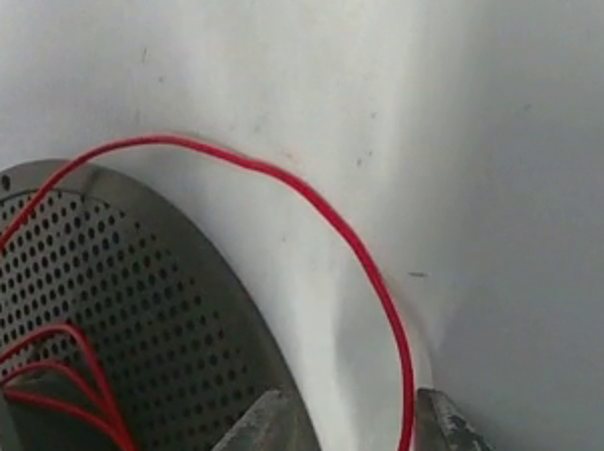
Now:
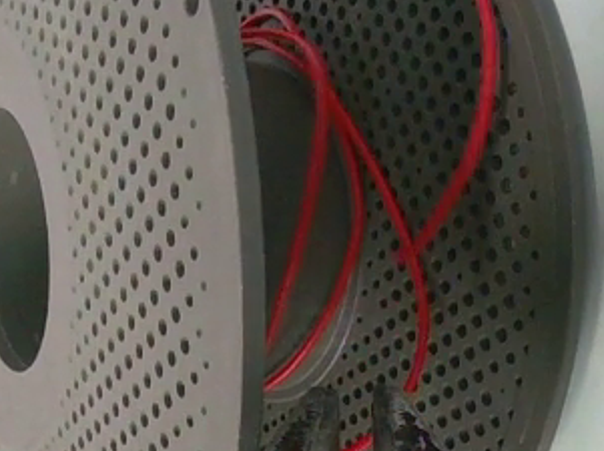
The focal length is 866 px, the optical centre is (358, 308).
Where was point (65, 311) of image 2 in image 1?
out of view
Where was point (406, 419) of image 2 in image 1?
on the gripper
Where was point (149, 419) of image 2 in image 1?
out of view
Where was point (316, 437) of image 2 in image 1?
on the gripper
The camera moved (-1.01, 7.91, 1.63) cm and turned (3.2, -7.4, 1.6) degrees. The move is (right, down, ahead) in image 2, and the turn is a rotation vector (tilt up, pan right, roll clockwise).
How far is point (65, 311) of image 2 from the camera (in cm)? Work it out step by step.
Match in image 1: out of view, so can't triangulate
Depth ≈ 15.3 cm
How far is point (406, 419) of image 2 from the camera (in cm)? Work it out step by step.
Match in image 1: it moves with the camera, so can't triangulate
Depth ≈ 12.5 cm
